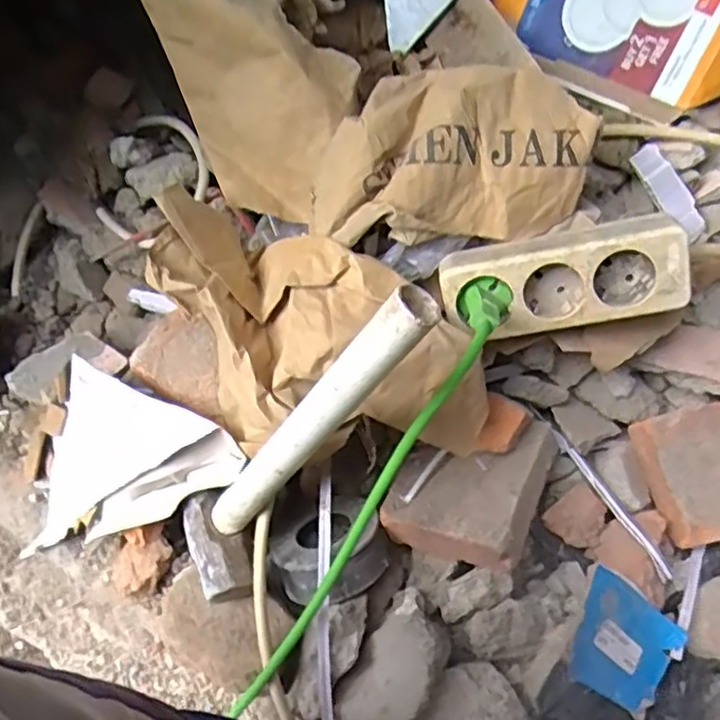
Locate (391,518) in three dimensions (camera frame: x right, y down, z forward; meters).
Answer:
(0.023, 0.116, 0.505)

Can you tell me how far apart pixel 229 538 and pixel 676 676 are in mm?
336

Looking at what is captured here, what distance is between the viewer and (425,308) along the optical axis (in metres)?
0.34

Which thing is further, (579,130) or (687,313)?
(687,313)

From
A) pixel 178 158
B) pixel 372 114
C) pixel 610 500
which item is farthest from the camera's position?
pixel 178 158

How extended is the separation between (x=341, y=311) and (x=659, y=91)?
33.1 cm

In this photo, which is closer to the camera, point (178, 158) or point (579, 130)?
point (579, 130)

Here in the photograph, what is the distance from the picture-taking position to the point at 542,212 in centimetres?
48.1

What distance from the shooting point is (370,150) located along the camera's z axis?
0.46 m

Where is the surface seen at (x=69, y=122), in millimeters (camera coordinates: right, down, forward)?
(-274, -224, 648)

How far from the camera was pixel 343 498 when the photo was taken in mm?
553

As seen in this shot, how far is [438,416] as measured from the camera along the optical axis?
0.45 m

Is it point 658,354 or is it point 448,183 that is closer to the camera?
point 448,183

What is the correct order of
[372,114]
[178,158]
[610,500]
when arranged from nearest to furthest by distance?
[372,114] < [610,500] < [178,158]

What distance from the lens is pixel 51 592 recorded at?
2.731 ft

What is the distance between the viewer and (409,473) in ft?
1.72

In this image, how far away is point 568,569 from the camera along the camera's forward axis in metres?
0.52

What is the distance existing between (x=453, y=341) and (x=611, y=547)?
215 mm

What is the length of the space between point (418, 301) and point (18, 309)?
0.49 meters

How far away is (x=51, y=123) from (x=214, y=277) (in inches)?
12.54

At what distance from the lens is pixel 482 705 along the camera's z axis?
46.4 centimetres

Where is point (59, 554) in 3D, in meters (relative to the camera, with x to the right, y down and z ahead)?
(-0.257, 0.166, 0.588)

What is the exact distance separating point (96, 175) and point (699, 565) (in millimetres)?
601
